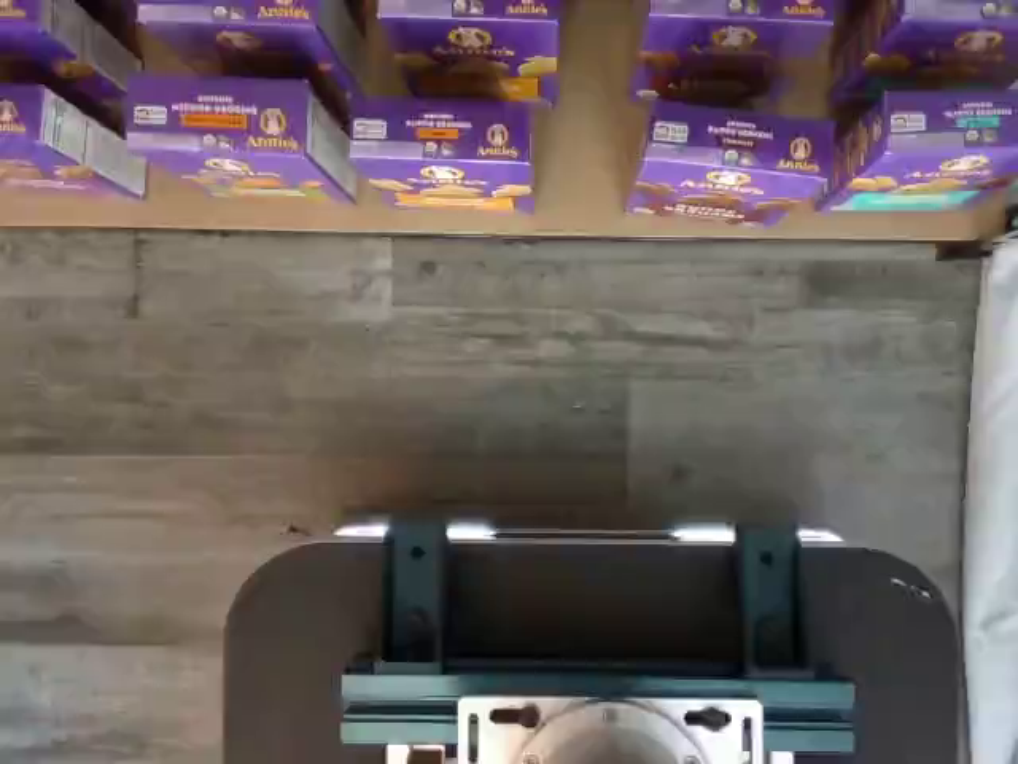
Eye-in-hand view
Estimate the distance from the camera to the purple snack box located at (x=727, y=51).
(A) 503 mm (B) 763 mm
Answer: B
